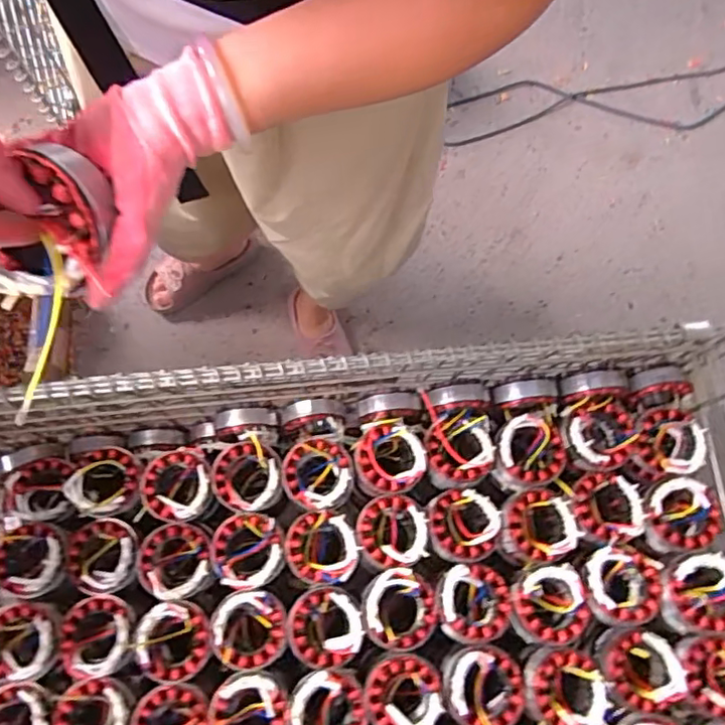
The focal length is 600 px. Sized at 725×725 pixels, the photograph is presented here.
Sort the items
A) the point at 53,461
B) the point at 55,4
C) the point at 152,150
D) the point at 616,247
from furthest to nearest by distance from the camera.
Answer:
the point at 616,247, the point at 53,461, the point at 55,4, the point at 152,150

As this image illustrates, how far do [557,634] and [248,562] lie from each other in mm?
387

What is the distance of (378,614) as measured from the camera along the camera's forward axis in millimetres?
714

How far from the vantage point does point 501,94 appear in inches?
55.24

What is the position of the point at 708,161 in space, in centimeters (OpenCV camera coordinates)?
(77.5, -45.2, 136.6)

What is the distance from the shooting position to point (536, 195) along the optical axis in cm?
131.1

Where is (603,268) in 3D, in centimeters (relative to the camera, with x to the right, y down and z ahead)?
(50.4, -19.8, 127.3)

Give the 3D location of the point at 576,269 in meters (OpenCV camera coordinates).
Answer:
(0.446, -0.195, 1.267)

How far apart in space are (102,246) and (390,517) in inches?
21.72

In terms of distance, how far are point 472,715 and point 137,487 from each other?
0.478 meters

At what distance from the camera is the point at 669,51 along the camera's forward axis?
1.462 meters

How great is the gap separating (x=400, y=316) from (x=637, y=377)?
1.735ft

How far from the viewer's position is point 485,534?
74.4 cm

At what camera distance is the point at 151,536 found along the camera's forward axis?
739mm

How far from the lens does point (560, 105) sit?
137.7 cm

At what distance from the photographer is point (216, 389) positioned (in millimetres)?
701

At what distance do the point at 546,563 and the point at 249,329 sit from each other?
71.8cm

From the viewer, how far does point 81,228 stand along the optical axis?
1.094ft

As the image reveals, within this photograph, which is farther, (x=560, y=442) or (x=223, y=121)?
(x=560, y=442)

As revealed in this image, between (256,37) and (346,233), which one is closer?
(256,37)

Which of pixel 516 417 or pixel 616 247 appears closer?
pixel 516 417

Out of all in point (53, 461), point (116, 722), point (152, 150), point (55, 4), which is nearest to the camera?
point (152, 150)

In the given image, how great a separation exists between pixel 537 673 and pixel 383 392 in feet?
1.213
